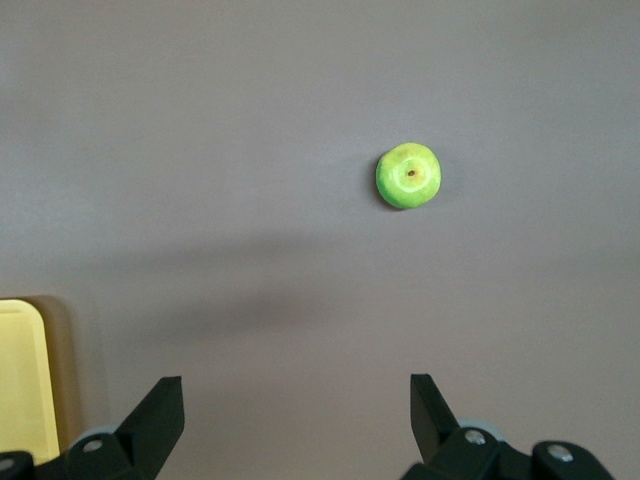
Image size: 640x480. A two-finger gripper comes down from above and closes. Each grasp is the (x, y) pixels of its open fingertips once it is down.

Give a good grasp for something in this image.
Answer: [[395, 142], [414, 211]]

